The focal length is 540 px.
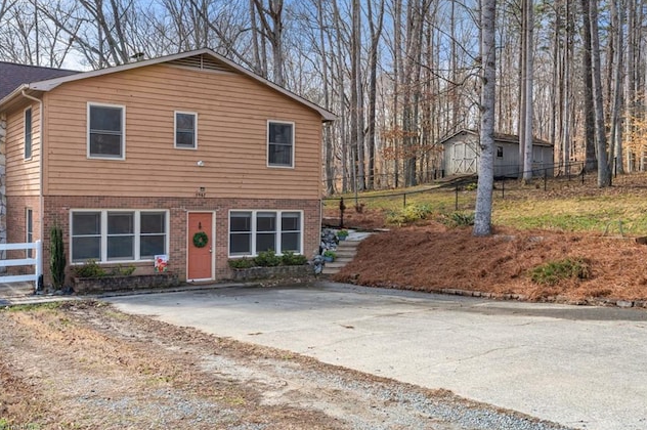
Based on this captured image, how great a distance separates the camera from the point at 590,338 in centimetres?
754

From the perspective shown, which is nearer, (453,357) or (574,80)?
(453,357)

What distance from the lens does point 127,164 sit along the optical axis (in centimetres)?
1397

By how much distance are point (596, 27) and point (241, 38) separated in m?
23.7

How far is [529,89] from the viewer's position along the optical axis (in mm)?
24373

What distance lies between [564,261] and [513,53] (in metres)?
32.5

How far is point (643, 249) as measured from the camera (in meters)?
11.6

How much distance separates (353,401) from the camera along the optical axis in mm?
5019

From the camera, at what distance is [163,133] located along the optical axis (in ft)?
47.5

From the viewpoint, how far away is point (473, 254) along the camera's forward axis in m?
13.8

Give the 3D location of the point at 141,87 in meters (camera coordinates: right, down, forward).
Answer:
(-4.73, -3.32, 14.18)

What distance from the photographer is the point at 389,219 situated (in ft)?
66.2

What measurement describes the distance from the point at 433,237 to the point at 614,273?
5554 millimetres

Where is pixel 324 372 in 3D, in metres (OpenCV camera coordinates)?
(0.01, 1.75, 6.05)

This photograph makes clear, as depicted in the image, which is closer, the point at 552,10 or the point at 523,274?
the point at 523,274

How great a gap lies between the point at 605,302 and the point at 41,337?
9.72 meters

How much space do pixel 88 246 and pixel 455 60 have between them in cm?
3188

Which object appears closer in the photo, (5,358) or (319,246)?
(5,358)

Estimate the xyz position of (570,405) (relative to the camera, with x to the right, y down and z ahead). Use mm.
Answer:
(2193, 1693, 4824)

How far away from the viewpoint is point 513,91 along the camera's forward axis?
147 feet

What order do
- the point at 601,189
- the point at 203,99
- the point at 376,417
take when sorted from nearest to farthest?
1. the point at 376,417
2. the point at 203,99
3. the point at 601,189

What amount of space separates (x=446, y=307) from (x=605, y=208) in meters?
9.48

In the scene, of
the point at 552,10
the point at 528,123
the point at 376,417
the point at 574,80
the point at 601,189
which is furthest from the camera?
the point at 574,80
